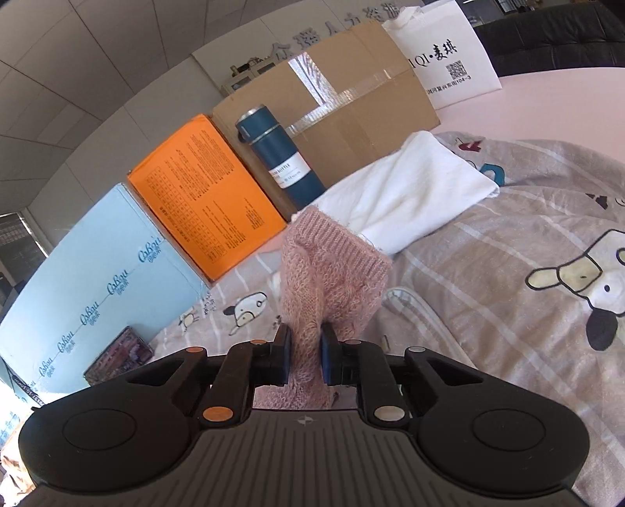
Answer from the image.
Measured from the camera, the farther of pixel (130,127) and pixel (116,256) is pixel (130,127).
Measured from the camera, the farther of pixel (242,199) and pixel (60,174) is pixel (60,174).
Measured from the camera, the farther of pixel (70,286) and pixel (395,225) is pixel (70,286).
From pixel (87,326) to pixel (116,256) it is 6 inches.
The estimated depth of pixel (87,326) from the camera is 17 inches.
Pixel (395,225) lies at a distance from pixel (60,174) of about 183 inches.
